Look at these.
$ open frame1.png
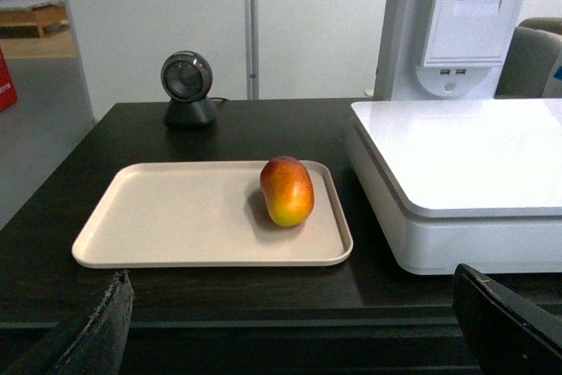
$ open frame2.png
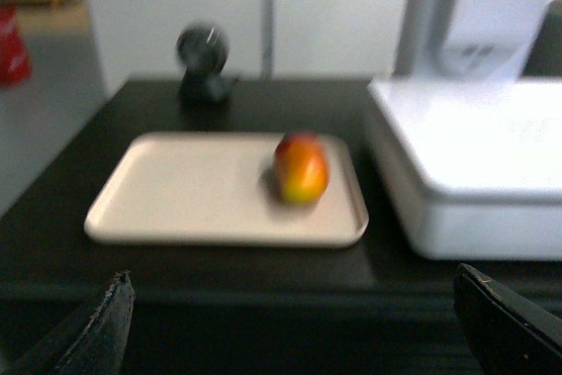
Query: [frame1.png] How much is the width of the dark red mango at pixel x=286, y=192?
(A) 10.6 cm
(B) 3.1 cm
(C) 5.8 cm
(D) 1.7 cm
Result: C
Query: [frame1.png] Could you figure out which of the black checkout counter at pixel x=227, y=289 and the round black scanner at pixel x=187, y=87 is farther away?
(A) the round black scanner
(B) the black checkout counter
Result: A
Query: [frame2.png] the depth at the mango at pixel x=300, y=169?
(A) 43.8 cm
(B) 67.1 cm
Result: A
